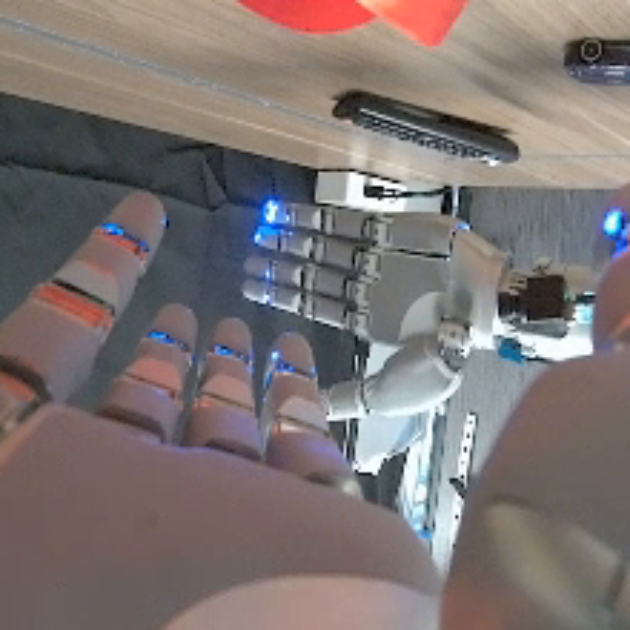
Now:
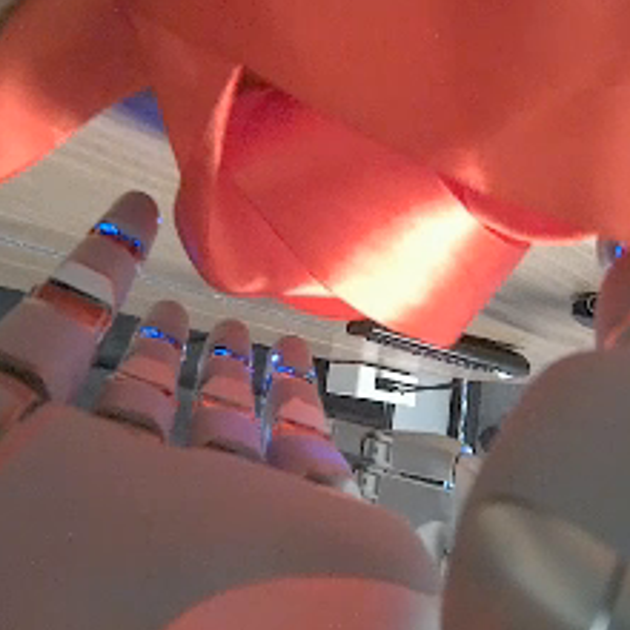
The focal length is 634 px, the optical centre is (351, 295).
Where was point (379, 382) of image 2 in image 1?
[368, 190]
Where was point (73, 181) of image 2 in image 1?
out of view
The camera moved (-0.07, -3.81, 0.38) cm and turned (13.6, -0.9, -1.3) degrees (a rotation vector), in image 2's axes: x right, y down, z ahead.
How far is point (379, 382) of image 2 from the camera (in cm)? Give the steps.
In image 1: (368, 190)
Lens distortion: small, but non-square pixels can throw off triangulation
Estimated depth ~ 97.2 cm
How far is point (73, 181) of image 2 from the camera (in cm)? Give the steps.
In image 1: out of view, so can't triangulate
Estimated depth ~ 27.8 cm
